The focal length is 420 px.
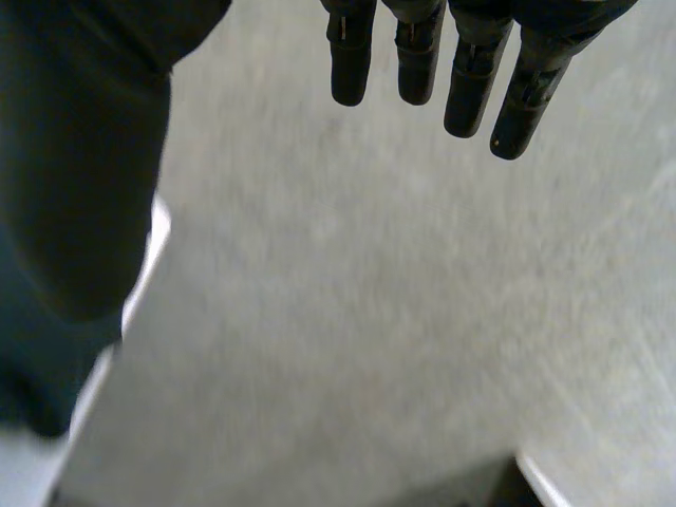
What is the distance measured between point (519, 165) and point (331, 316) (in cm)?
42.0

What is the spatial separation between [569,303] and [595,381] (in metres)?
0.273

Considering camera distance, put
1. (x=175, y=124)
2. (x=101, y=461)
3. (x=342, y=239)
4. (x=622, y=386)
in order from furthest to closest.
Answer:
1. (x=622, y=386)
2. (x=101, y=461)
3. (x=342, y=239)
4. (x=175, y=124)

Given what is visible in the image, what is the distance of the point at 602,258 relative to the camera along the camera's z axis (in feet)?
2.692

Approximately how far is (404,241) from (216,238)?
1.038ft

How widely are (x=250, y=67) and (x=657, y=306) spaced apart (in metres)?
0.971

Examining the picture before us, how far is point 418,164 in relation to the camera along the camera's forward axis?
0.669 m

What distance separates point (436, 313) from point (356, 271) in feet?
0.639

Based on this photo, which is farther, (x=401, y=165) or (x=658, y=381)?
(x=658, y=381)

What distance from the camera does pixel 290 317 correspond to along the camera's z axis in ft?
2.485

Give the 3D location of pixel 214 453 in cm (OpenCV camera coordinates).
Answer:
(-25.5, 43.5, 88.3)

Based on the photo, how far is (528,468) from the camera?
1.031 metres

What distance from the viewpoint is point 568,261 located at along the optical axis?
81.0 centimetres

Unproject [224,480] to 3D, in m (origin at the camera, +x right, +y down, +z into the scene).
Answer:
(-0.246, 0.515, 0.925)

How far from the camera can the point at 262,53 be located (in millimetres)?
562

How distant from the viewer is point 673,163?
2.465 ft

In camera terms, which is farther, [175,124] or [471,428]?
[471,428]

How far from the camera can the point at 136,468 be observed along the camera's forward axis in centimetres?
86.7

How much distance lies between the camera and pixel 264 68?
570 mm

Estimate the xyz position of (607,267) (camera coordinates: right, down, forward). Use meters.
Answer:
(0.553, 0.036, 0.834)

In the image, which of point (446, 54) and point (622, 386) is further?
point (622, 386)

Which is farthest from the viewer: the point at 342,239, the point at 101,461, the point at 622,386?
the point at 622,386

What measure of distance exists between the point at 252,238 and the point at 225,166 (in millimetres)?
124
